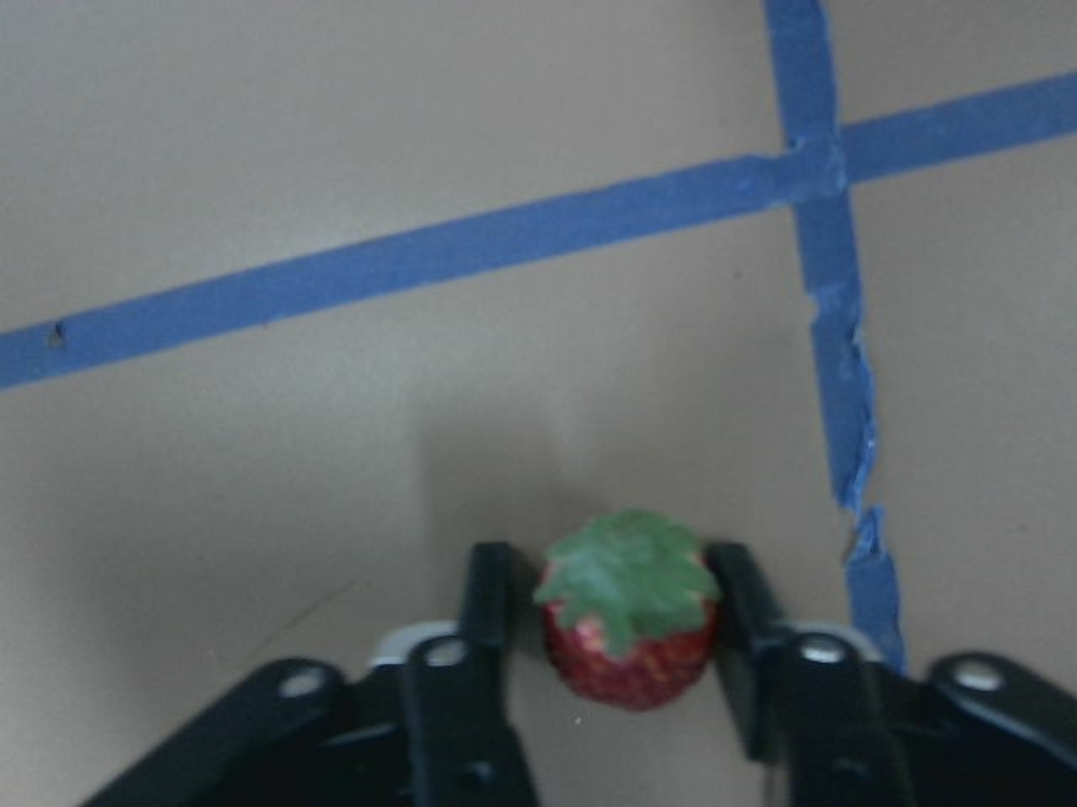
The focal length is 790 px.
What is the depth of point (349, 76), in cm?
13.2
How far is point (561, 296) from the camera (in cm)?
14.0
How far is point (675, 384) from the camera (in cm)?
14.3
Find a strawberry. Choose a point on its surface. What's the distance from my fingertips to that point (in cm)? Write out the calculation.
Where the fingertips would meet: at (608, 592), depth ≈ 15.9 cm
Strawberry: at (626, 596), depth ≈ 12.8 cm
Forward = object depth - fingertip depth = 12.8 - 15.9 = -3.1 cm
Right of the fingertips ≈ 0.1 cm
Down from the fingertips ≈ -0.7 cm
Total distance = sqrt(forward^2 + right^2 + down^2) = sqrt((-3.1)^2 + 0.1^2 + (-0.7)^2) = 3.2 cm
